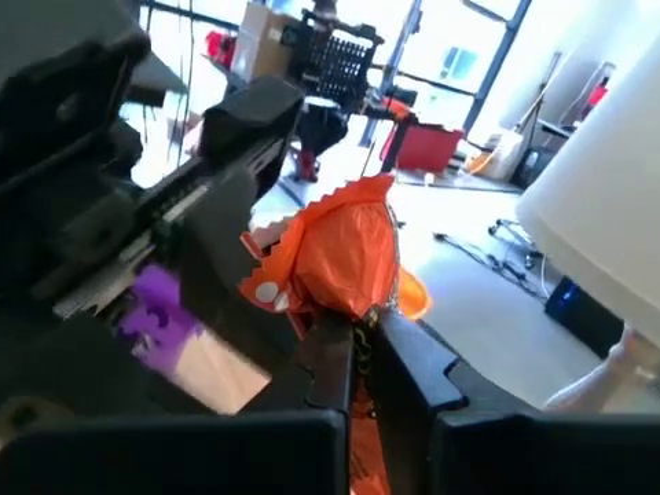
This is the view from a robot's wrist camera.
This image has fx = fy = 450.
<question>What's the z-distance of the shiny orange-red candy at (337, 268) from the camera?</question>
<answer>0.1 metres.</answer>
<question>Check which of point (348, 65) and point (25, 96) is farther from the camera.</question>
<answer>Point (348, 65).</answer>
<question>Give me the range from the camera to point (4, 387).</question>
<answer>0.1 metres.</answer>
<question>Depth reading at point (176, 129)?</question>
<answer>3.2 metres.</answer>
